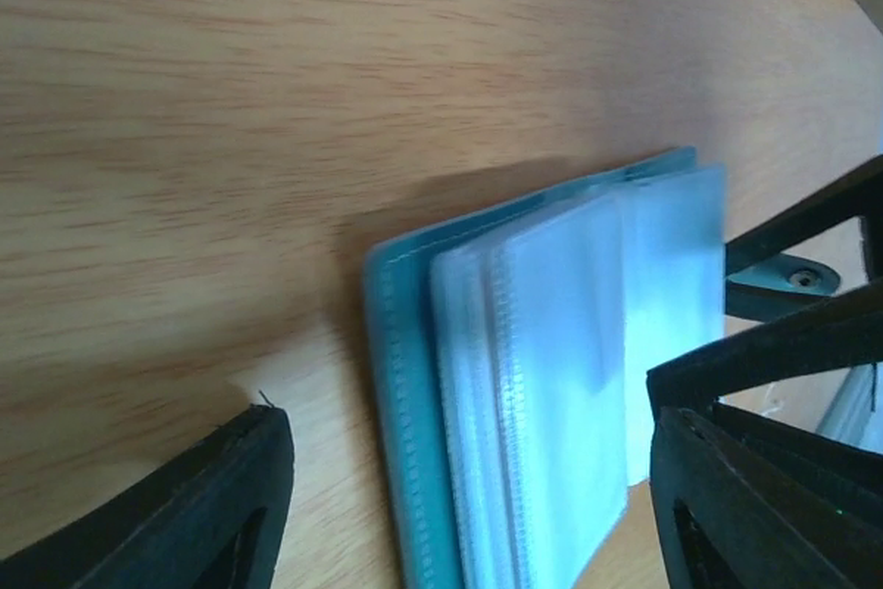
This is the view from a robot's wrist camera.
Gripper-to-teal card holder @ column 398, row 276 alignment offset, please. Give it in millimetres. Reply in plain English.
Answer:
It needs 14 mm to the left and 18 mm up.
Quick one: depth of the teal card holder @ column 398, row 276, in millimetres? Reply in plain English.
Answer:
108 mm, roughly.
